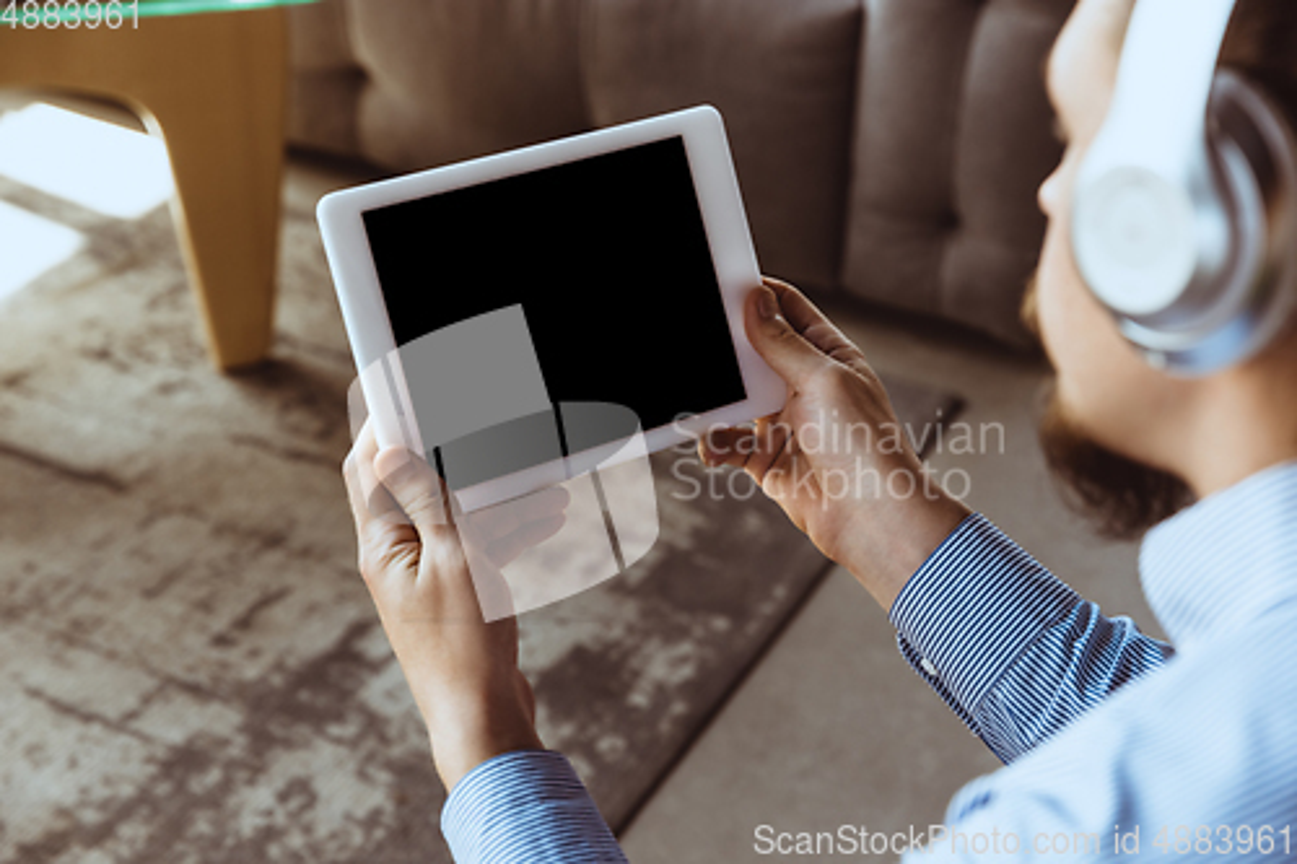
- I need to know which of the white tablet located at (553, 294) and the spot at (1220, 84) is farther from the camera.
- The white tablet located at (553, 294) is the farther one.
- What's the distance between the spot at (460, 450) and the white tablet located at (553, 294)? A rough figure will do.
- Around 9 cm.
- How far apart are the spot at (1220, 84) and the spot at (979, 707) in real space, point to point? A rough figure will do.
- Estimated: 34 cm.
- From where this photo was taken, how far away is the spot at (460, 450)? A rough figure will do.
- That's 84 cm.
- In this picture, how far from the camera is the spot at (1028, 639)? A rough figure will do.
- That's 82 cm.
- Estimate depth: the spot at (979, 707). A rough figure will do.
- 83 cm from the camera.
